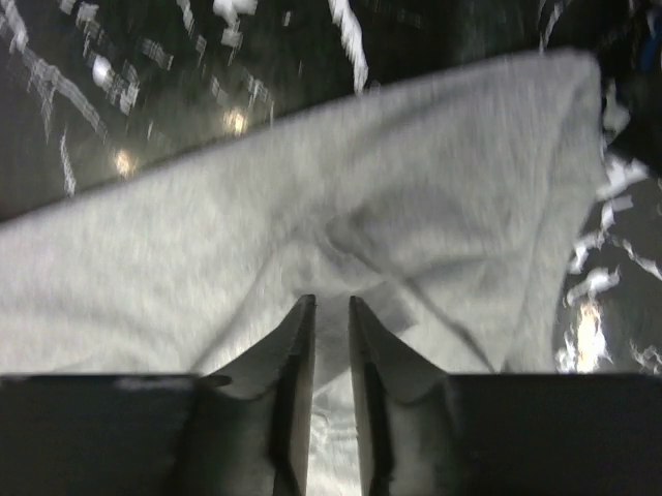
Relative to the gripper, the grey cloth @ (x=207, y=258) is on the left.
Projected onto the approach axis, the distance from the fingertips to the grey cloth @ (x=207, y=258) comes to 3.6 centimetres.
